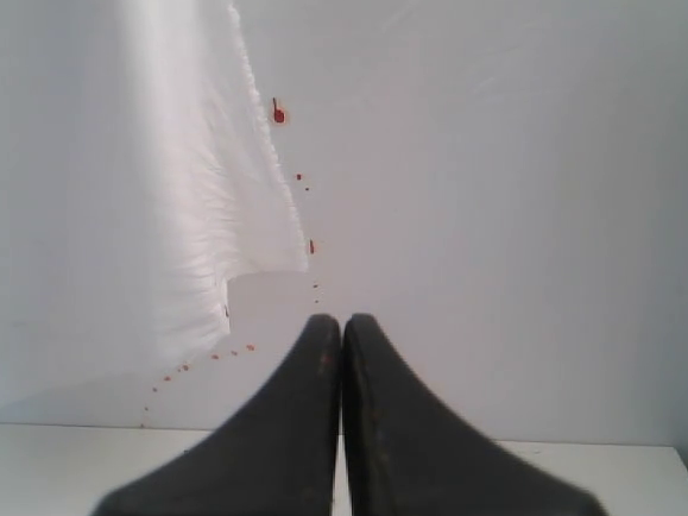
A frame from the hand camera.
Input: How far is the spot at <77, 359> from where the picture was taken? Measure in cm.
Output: 67.4 centimeters
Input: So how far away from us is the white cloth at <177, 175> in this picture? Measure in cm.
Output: 48.9 centimeters
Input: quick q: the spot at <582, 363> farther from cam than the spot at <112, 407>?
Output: no
